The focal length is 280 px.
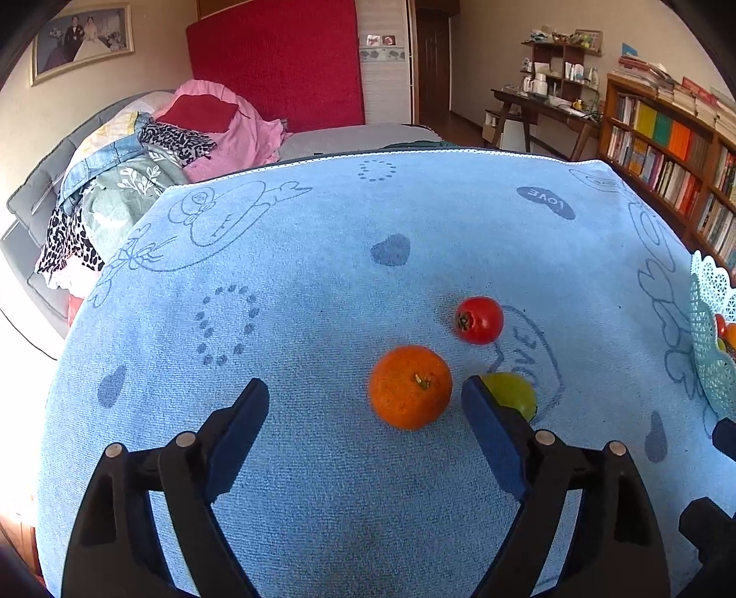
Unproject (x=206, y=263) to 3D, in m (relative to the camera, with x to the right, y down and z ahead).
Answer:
(-0.135, -0.034, 0.213)

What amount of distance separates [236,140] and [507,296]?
4.820 feet

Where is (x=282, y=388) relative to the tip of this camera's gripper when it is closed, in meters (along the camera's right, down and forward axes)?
(-0.044, 0.011, 0.013)

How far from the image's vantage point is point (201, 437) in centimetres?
6.6

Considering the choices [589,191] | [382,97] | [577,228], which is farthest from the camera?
[382,97]

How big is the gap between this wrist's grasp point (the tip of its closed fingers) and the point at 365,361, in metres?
0.02

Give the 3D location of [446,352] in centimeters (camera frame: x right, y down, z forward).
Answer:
(4.6, 2.8, 15.6)

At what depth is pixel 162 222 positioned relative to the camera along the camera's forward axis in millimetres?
273

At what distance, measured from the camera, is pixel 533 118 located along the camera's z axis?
193.1 cm

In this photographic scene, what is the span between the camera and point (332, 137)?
1.64 metres

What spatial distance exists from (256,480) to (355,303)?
12.0 cm

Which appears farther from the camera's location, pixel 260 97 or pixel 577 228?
pixel 260 97

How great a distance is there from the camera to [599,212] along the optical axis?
0.819 feet

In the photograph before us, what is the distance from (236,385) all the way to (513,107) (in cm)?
304.0

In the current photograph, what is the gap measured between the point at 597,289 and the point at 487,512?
0.639 feet

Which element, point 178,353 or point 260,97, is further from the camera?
point 260,97

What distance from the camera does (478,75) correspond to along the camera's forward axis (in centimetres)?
278.0

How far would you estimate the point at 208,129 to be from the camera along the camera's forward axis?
109.3cm

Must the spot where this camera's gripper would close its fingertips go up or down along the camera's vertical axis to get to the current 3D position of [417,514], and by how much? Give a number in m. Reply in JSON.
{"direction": "down", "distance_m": 0.061}

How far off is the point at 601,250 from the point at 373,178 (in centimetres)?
26.5

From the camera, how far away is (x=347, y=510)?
10.3 centimetres

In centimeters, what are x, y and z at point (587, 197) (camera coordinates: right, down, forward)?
(29.9, -14.3, 27.4)

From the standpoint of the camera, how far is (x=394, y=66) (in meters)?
2.29

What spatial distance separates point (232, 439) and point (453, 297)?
0.15 m

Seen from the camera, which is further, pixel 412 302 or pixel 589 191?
pixel 589 191

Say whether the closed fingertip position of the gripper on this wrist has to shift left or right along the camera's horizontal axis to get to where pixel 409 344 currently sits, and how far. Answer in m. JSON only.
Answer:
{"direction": "right", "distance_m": 0.025}

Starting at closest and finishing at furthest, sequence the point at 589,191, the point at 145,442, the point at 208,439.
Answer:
the point at 208,439
the point at 145,442
the point at 589,191
